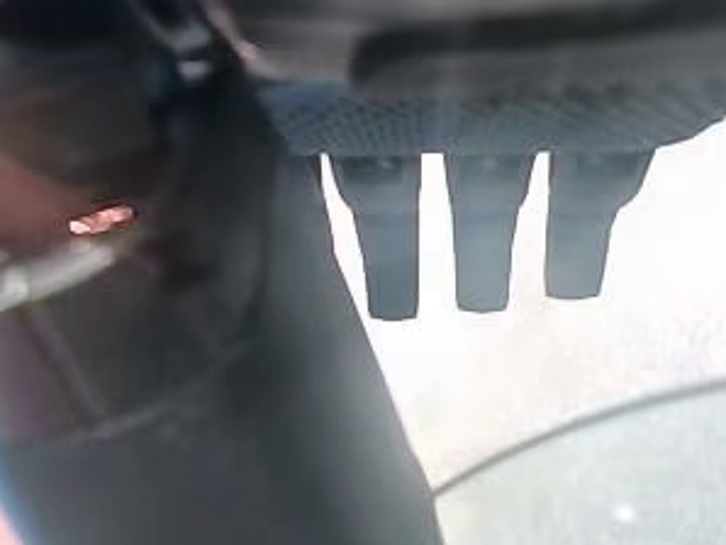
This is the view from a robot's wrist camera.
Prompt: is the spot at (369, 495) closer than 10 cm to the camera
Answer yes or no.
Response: yes

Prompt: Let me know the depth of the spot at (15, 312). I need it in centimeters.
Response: 5.2 cm

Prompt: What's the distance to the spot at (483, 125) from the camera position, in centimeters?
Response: 6.6 cm

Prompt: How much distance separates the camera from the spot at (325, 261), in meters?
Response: 0.066 m

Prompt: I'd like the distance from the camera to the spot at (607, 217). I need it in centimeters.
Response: 11.7 cm

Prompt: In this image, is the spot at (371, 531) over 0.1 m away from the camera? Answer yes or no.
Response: no

